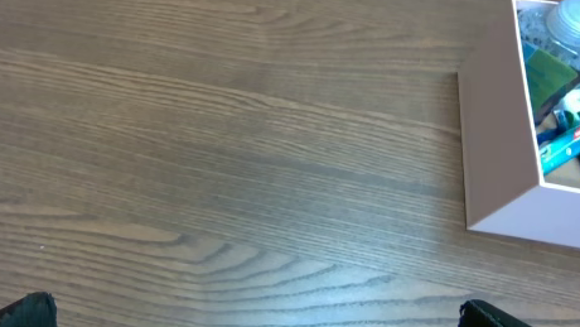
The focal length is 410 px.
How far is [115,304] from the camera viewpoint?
319mm

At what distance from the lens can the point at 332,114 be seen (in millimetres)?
425

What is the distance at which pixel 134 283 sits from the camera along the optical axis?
32.8 centimetres

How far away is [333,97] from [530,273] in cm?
24.2

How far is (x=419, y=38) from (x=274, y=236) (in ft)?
0.960

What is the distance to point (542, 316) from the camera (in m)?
0.355

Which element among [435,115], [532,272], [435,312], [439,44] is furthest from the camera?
[439,44]

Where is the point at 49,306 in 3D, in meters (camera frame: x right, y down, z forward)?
(-0.055, 0.033, 0.090)

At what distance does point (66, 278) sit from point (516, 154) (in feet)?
1.219

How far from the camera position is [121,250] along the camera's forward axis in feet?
1.113

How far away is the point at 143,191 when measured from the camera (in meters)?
0.365

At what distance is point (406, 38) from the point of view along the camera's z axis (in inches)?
19.04

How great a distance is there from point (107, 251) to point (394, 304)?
0.245 m

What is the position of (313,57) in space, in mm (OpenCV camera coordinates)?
(25, -117, 457)

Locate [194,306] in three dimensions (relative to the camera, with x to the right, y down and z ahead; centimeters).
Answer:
(-7.8, 11.6, 32.6)

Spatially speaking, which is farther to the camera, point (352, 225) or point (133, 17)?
point (133, 17)

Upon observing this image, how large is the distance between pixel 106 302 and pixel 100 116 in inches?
7.12

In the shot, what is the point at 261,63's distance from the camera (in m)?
0.445

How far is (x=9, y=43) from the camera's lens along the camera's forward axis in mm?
424

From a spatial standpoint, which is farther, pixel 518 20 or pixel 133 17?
pixel 133 17

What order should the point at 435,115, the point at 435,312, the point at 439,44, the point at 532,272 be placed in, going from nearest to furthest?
the point at 435,312 < the point at 532,272 < the point at 435,115 < the point at 439,44

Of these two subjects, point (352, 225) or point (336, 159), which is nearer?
point (352, 225)

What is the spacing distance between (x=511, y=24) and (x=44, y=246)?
0.443 m
